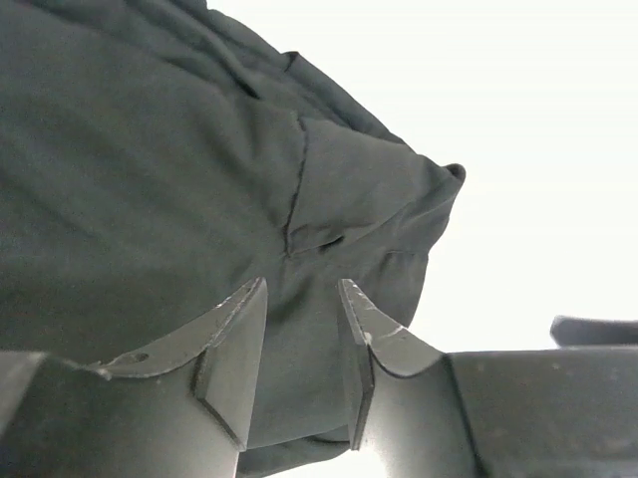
The point at (298, 258) appears at a camera distance of 0.22 m.
The point at (328, 250) appears at a camera distance of 0.23 m.
The point at (184, 316) appears at a camera distance of 0.19 m.
The point at (121, 244) appears at a camera distance of 0.16 m.
The point at (437, 339) appears at a camera distance of 0.42 m.
